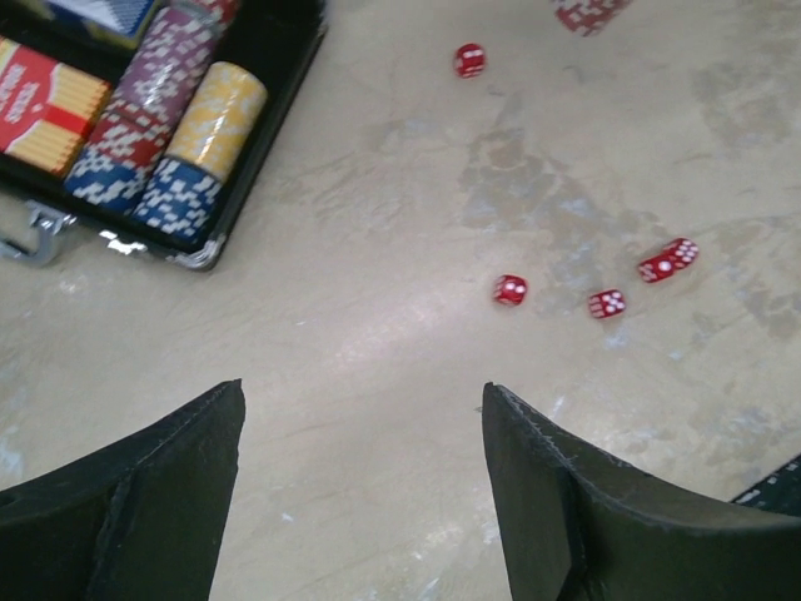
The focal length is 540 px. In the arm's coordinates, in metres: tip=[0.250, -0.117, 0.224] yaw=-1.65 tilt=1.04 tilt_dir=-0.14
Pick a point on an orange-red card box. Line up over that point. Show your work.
Orange-red card box: pixel (9, 97)
Going straight down, the gripper lands at: (337, 404)
Gap right in the picture ≈ -0.205 m
Gap up in the picture ≈ 0.178 m
Picture right, in the arm's axes = (cos(yaw), sin(yaw)) = (cos(-1.65), sin(-1.65)) = (-0.079, -0.997)
Picture up, in the arm's axes = (-sin(yaw), cos(yaw)) = (0.997, -0.079)
Move = gap right × picture right + gap up × picture up = -0.205 × (-0.079, -0.997) + 0.178 × (0.997, -0.079) = (0.194, 0.190) m
Goal = tip + move = (0.250, -0.117) + (0.194, 0.190) = (0.444, 0.073) m
Distance to move = √(0.194² + 0.190²) = 0.272 m
Lined up before the move (within 0.02 m)? 0.272 ≥ 0.02, so no
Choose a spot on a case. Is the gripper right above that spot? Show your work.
Case: pixel (273, 120)
Going straight down, the gripper lands at: (337, 404)
Gap right in the picture ≈ -0.048 m
Gap up in the picture ≈ 0.180 m
Picture right, in the arm's axes = (cos(yaw), sin(yaw)) = (cos(-1.65), sin(-1.65)) = (-0.079, -0.997)
Picture up, in the arm's axes = (-sin(yaw), cos(yaw)) = (0.997, -0.079)
Move = gap right × picture right + gap up × picture up = -0.048 × (-0.079, -0.997) + 0.180 × (0.997, -0.079) = (0.183, 0.034) m
Goal = tip + move = (0.250, -0.117) + (0.183, 0.034) = (0.433, -0.083) m
Distance to move = √(0.183² + 0.034²) = 0.186 m
Lined up (within 0.02 m)? 0.186 ≥ 0.02, so no
